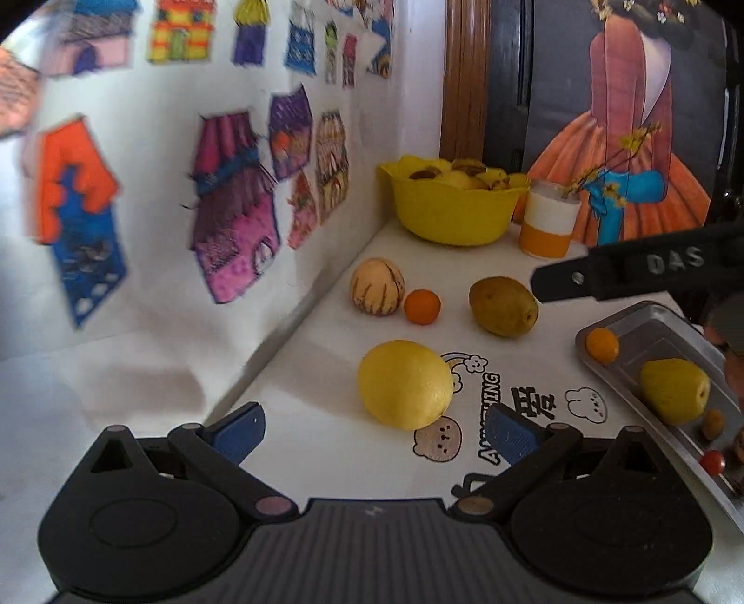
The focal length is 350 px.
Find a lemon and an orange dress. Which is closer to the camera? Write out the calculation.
Lemon: at (404, 382), depth ≈ 19.7 cm
Orange dress: at (590, 139), depth ≈ 60.7 cm
Comparison: 19.7 < 60.7
Closer: lemon
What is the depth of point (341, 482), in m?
0.183
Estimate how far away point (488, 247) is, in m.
0.473
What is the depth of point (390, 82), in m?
0.415
